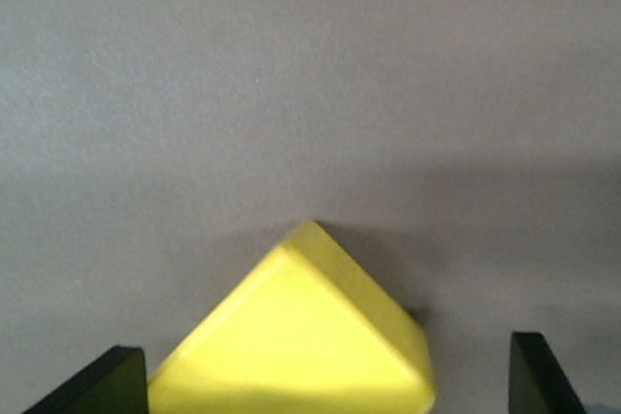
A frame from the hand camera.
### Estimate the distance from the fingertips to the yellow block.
25 mm.

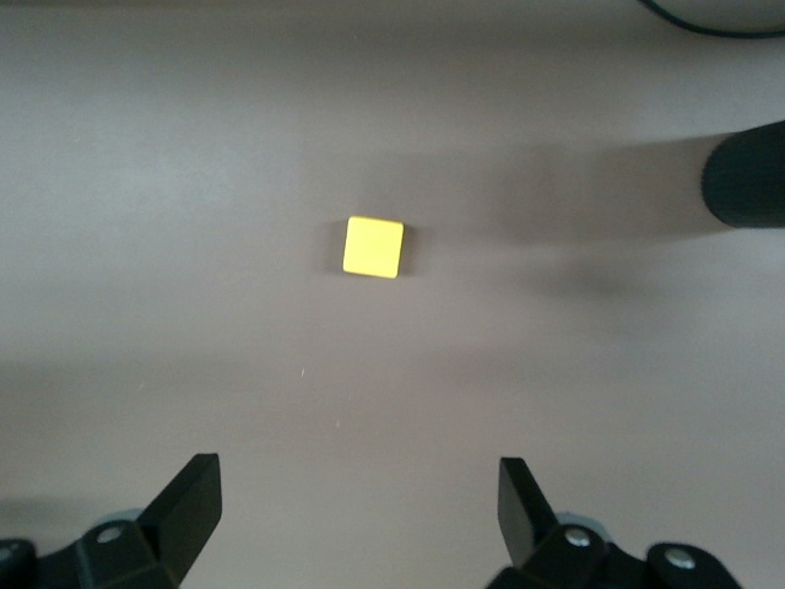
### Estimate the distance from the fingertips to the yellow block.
287 mm.

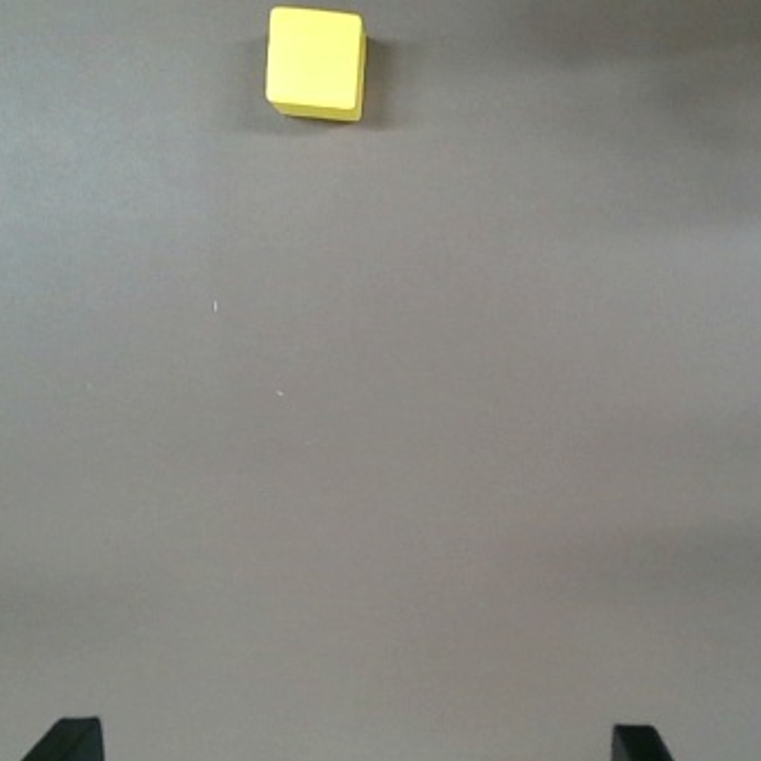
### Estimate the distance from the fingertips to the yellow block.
411 mm.

